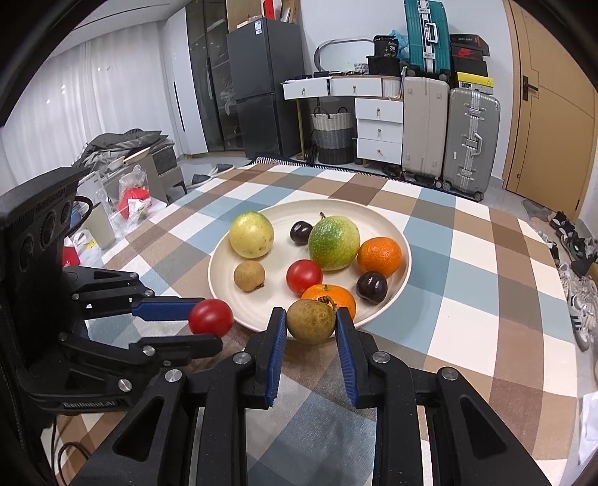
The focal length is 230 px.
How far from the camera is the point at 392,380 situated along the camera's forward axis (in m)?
0.067

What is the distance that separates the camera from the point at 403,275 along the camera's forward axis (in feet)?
0.610

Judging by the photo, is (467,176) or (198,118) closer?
(467,176)

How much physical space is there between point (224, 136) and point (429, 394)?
2873mm

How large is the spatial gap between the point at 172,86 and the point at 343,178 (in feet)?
11.230

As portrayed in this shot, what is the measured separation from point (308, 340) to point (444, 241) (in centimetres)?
22.4

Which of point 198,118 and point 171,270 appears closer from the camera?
point 171,270

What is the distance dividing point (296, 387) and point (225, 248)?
0.536ft

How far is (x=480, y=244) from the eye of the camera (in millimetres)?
237

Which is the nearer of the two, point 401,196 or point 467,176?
point 401,196

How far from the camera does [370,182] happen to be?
0.385 meters

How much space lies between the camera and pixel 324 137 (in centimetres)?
162.2

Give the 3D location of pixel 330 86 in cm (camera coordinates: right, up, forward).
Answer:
(14.5, 124.6, 130.9)

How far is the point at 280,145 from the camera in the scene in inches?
74.39

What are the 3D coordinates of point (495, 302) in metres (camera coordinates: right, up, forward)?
(0.186, -0.043, 0.171)

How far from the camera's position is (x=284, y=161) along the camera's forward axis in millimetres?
1908

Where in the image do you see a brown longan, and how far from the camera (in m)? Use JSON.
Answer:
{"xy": [311, 320], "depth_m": 0.110}

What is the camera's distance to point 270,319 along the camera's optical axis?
108 millimetres
